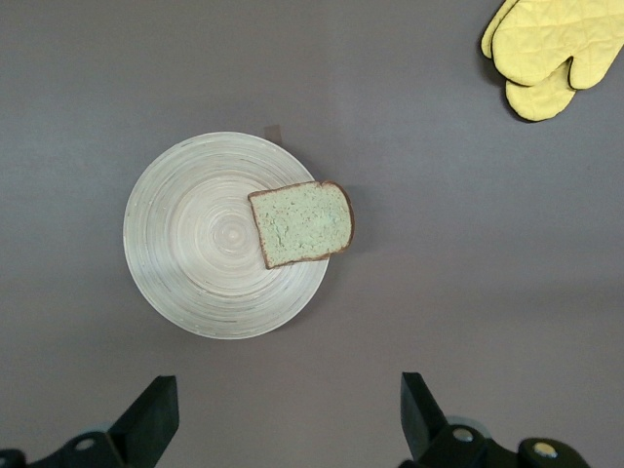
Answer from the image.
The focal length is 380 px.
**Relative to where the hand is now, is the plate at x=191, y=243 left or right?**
Left, as far as I can tell.

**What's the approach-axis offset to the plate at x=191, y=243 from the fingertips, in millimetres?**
411 millimetres ahead.

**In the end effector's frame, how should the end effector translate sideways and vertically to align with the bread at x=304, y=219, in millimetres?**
It's 5 millimetres left and 56 millimetres up in the gripper's frame.

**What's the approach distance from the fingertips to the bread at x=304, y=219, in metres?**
About 0.371 metres.

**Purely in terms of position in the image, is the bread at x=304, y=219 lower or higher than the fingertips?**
The bread at x=304, y=219 is higher in the image.

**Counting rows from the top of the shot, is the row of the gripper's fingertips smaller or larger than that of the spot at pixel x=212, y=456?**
The row number is smaller for the gripper's fingertips.

